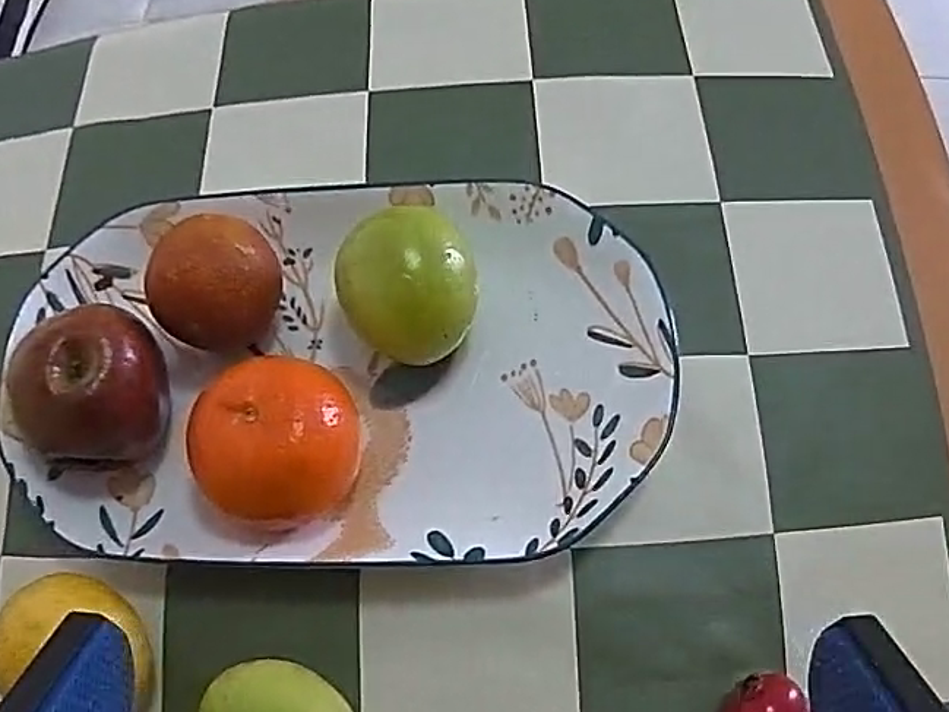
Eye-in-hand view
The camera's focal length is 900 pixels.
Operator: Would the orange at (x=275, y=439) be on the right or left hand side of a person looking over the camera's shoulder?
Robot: Left.
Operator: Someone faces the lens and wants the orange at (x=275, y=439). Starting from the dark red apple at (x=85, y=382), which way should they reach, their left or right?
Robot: Left.
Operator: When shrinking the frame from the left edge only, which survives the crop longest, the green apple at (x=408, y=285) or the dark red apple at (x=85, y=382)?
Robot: The green apple.
